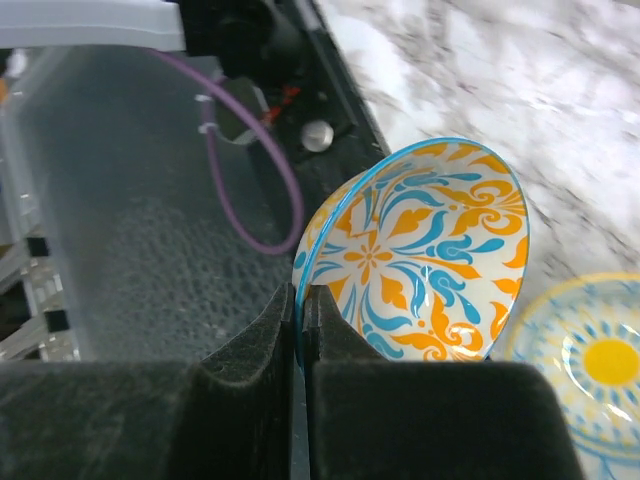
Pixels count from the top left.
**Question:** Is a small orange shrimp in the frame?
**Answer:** No

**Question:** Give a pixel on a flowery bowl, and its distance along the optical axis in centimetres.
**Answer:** <420, 251>, 18.3 centimeters

